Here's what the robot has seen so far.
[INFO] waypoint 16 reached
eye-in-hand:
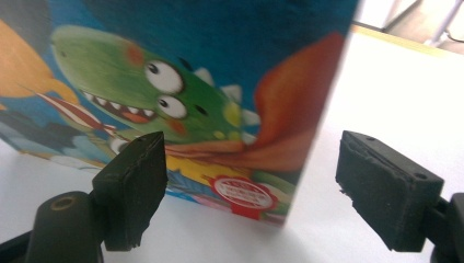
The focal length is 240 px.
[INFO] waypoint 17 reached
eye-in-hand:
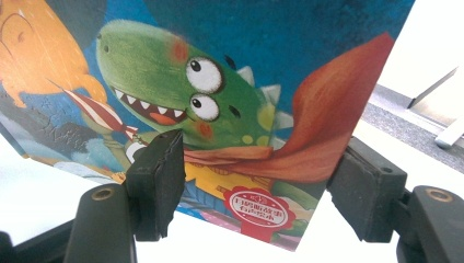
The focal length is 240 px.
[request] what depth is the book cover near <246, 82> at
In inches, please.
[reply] About 2.9 inches.
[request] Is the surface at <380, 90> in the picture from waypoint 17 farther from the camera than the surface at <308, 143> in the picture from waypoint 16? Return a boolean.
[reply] True
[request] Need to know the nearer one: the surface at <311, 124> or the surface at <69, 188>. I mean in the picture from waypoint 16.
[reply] The surface at <311, 124>.
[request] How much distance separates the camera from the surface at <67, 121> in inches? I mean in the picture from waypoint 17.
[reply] About 4.9 inches.
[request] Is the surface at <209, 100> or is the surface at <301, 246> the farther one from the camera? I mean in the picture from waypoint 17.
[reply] The surface at <301, 246>.
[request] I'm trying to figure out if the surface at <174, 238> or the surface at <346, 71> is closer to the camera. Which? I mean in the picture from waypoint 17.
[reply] The surface at <346, 71>.
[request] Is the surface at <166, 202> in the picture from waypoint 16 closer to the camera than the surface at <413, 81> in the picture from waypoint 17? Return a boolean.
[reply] True
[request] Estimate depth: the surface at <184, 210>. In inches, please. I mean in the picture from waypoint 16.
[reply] About 6.1 inches.
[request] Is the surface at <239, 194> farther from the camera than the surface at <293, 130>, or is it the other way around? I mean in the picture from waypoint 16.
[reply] The surface at <239, 194>.
